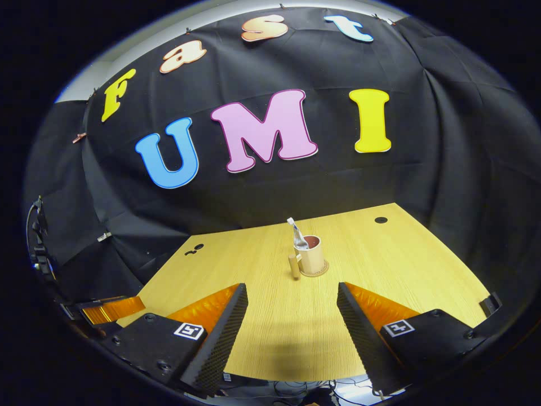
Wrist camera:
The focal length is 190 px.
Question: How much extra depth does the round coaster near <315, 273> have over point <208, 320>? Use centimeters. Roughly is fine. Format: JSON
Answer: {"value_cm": 40}

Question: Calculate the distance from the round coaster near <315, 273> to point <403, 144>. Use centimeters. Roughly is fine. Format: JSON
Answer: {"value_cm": 69}

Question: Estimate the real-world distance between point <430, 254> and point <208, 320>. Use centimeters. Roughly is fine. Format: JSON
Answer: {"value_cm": 59}

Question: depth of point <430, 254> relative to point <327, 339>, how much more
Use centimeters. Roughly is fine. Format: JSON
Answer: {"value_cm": 11}

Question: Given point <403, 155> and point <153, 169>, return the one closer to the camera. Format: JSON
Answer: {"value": "point <403, 155>"}

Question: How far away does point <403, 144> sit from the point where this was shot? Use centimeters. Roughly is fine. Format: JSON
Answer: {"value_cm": 58}

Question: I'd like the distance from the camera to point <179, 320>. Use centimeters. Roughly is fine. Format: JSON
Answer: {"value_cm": 8}

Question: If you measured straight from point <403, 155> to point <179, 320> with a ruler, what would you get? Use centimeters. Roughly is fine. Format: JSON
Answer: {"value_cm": 88}

